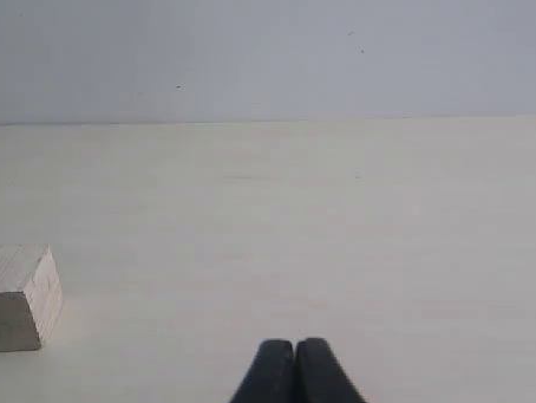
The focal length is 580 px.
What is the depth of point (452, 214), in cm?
51.7
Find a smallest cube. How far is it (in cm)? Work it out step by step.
Position in the image: (4, 297)
Endpoints: (1, 246), (4, 351)
Span in the image = √((4 − 1)² + (351 − 246)²) = 105 px
Actual span ≈ 6.9 cm
Distance = focal length × actual span / span in the image = 580 × 6.9 / 105 = 38.1 cm
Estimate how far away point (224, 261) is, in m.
0.457
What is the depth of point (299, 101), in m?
0.687
